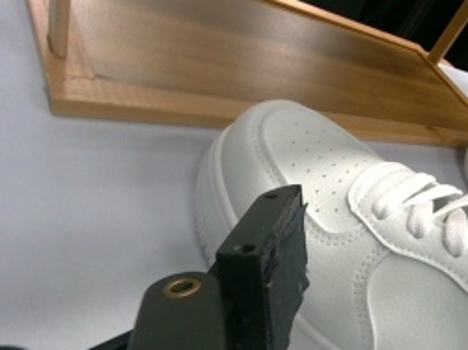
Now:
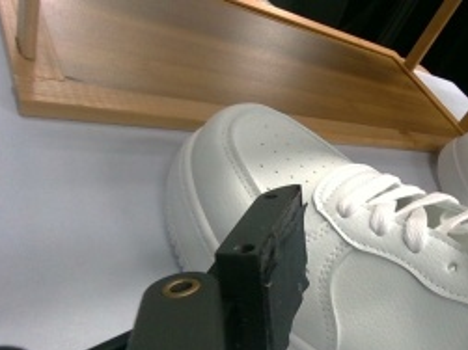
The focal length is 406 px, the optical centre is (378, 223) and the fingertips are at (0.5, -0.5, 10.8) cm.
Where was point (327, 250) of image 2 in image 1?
[363, 254]
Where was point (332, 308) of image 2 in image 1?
[369, 314]
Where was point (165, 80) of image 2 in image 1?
[192, 77]
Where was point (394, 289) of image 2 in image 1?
[433, 295]
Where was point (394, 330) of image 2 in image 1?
[432, 338]
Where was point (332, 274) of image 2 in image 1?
[368, 279]
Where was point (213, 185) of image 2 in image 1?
[244, 184]
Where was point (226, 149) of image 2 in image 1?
[257, 148]
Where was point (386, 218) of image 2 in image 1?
[425, 220]
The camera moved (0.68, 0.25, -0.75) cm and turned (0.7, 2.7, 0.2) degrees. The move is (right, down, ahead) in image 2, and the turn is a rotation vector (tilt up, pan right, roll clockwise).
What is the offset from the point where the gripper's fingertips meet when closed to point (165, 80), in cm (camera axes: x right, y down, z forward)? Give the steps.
In image 1: (192, 77)
Lens distortion: small
Without the rotation = (192, 77) rotated by (-0.7, -2.7, -0.2) degrees = (169, 80)
Disparity in x = 169 - 165 = 4 px, too small to triangulate
Estimated depth ≈ 26.8 cm
Right of the camera ≈ -14.2 cm
Down from the camera ≈ -9.5 cm
Offset = (right, down, depth) - fingertips = (-14.2, -9.5, 26.8) - (0.5, -0.5, 10.8) = (-14.7, -9.0, 16.0) cm
Between the fingers? no
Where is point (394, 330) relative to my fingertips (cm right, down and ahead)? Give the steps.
In image 1: (432, 338)
Lens distortion: small
Without the rotation = (432, 338) rotated by (-0.7, -2.7, -0.2) degrees = (413, 343)
Disparity in x = 413 - 394 = 19 px
Pixels from centre = 413 - 378 = 35 px
Depth = (focal length × move right - pixels from centre × move ahead) / disparity = (406 × 0.68 - 35 × (-0.75)) / 19 = (276.08 - (-26.25)) / 19 = 302.33 / 19 = 15.9 cm
Right of the camera = (x - centre x) × depth / focal length = (394 - 378) × 15.9 / 406 = 0.6 cm
Down from the camera = (y - centre y) × depth / focal length = (330 - 223) × 15.9 / 406 = 4.2 cm
Offset = (right, down, depth) - fingertips = (0.6, 4.2, 15.9) - (0.5, -0.5, 10.8) = (0.1, 4.7, 5.1) cm
Between the fingers? no
